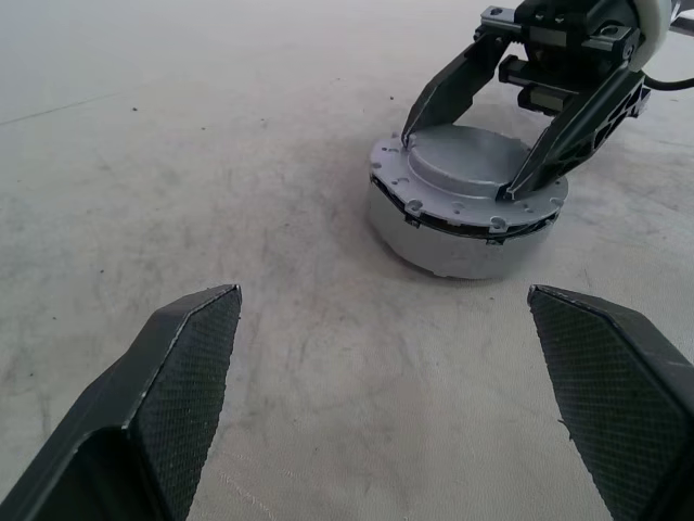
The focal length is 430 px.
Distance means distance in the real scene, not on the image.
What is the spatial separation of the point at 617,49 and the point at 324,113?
177mm

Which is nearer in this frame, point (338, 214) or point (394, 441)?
point (394, 441)

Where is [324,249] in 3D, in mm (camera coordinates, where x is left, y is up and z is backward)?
(10, 7, -193)

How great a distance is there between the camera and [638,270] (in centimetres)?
20.0

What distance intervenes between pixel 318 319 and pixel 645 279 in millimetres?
153

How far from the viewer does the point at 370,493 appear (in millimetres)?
123

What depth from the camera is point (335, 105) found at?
30.1cm

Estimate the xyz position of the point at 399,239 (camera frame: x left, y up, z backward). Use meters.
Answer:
(-0.021, 0.011, -0.178)

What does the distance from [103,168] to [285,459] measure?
18.7 centimetres

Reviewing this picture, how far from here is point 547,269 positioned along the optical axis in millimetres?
195

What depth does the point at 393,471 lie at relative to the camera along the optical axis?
12.9cm

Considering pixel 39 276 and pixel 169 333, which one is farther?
pixel 39 276

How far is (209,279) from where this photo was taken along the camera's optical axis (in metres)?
0.178

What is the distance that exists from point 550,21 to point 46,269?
0.751 feet

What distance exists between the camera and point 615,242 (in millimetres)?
214

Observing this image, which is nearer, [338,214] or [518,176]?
[518,176]

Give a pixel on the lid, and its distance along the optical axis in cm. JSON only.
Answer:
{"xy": [470, 164], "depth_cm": 17.5}

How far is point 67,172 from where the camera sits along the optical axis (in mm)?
223
